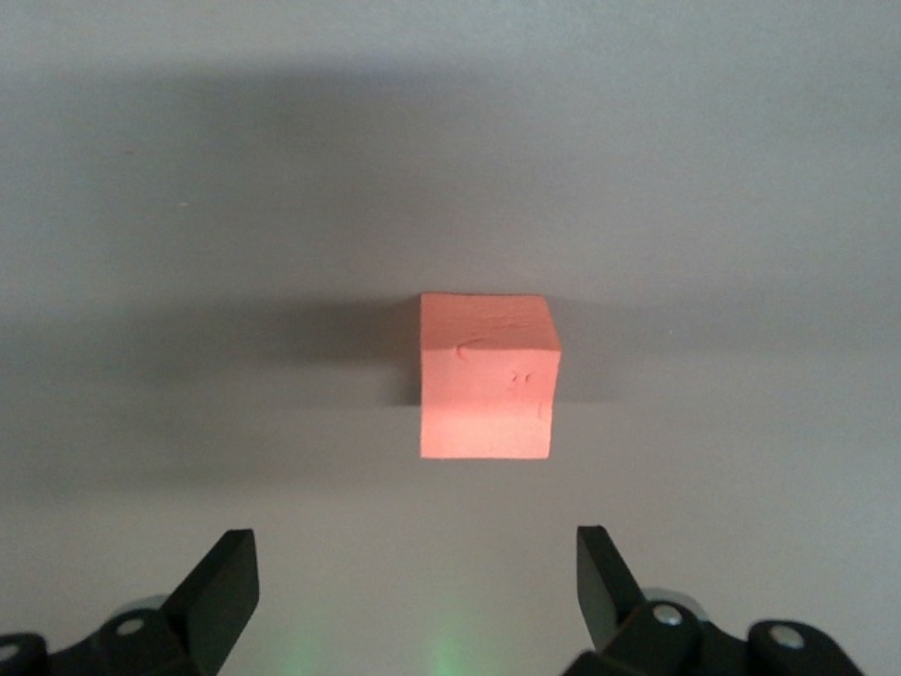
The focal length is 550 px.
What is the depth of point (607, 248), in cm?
27.3
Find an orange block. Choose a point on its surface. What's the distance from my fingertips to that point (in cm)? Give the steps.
Where the fingertips would meet: pixel (418, 538), depth ≈ 16.4 cm
Orange block: pixel (486, 376), depth ≈ 24.3 cm
Forward = object depth − fingertip depth = 24.3 − 16.4 = 7.9 cm
Right of the fingertips ≈ 2.5 cm
Down from the fingertips ≈ -4.4 cm
Distance = √(forward² + right² + down²) = √(7.9² + 2.5² + (-4.4)²) = 9.4 cm
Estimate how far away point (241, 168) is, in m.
0.249
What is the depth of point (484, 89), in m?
0.235
